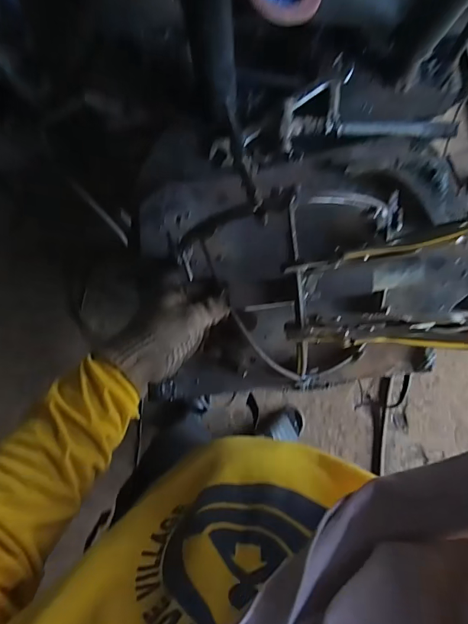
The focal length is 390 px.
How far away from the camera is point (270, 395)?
1.323m

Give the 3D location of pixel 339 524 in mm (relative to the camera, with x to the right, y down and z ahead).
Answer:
(53, 107, 193)

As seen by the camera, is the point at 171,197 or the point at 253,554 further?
the point at 171,197

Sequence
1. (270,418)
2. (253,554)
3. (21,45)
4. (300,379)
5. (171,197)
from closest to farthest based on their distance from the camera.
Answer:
(253,554)
(300,379)
(171,197)
(270,418)
(21,45)

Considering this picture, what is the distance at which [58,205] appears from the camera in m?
1.330

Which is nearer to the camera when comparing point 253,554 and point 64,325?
point 253,554

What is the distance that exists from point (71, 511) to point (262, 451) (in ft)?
0.568

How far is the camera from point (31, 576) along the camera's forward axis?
288 mm

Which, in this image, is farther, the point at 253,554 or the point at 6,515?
the point at 6,515

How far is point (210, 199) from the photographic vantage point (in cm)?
51.8

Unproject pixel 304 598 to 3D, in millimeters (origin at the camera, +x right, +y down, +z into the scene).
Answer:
(30, 123, 164)

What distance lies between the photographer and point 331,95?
531 millimetres

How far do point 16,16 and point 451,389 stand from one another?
6.549ft

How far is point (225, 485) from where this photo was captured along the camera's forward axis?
1.017 feet

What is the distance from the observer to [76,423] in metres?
0.327

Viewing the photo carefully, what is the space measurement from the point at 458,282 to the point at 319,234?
0.176 m

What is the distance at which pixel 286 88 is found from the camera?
54.4 centimetres

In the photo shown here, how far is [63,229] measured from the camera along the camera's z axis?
4.416 ft

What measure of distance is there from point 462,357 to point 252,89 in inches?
45.15

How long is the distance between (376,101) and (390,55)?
0.070 metres

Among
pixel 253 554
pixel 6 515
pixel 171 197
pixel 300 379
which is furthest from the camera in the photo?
pixel 171 197

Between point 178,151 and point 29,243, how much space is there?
0.983 m

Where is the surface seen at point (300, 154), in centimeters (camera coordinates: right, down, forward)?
(8.9, -21.1, 53.8)
